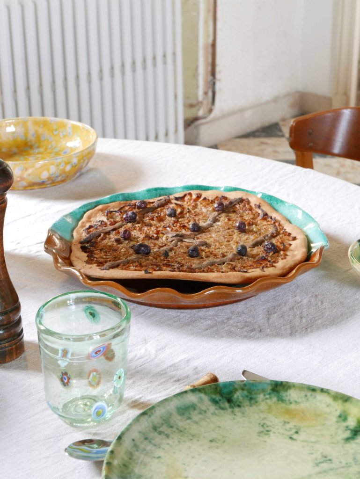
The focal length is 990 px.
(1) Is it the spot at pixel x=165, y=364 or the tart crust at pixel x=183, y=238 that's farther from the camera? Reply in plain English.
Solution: Between the spot at pixel x=165, y=364 and the tart crust at pixel x=183, y=238, the object deeper in the scene is the tart crust at pixel x=183, y=238.
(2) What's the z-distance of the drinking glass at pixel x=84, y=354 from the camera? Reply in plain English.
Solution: Seen from the camera, the drinking glass at pixel x=84, y=354 lies at a depth of 80 cm.
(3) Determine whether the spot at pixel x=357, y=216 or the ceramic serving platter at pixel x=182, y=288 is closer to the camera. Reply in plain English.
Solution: In the comparison between the spot at pixel x=357, y=216 and the ceramic serving platter at pixel x=182, y=288, the closer to the camera is the ceramic serving platter at pixel x=182, y=288.
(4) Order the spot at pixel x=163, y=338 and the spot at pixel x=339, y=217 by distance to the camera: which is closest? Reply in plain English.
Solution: Looking at the spot at pixel x=163, y=338 and the spot at pixel x=339, y=217, the camera sits closer to the spot at pixel x=163, y=338.
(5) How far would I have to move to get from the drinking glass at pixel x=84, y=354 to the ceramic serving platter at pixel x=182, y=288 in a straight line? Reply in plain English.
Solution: The straight-line distance between the drinking glass at pixel x=84, y=354 and the ceramic serving platter at pixel x=182, y=288 is 22 cm.
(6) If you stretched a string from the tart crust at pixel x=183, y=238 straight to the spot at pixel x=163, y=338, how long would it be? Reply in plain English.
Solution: The vector from the tart crust at pixel x=183, y=238 to the spot at pixel x=163, y=338 has a length of 18 cm.
